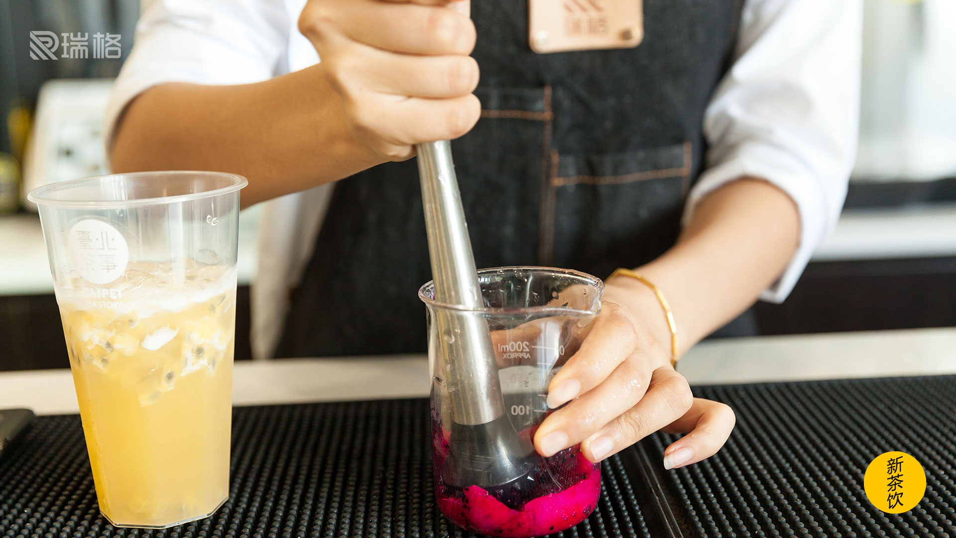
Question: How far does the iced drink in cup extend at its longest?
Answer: 14.8 centimetres.

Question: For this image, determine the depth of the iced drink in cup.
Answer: 41.8 centimetres.

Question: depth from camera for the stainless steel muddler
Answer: 41.3 centimetres.

